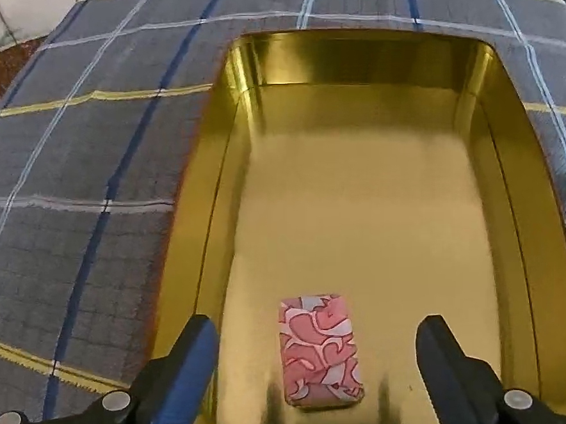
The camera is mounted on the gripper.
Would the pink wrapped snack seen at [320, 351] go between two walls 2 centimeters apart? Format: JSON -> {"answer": false}
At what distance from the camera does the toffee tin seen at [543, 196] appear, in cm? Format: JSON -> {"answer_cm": 17.1}
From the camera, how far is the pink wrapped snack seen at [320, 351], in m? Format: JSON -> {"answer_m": 0.156}
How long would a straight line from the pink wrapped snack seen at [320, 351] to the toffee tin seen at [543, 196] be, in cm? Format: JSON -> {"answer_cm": 12.9}
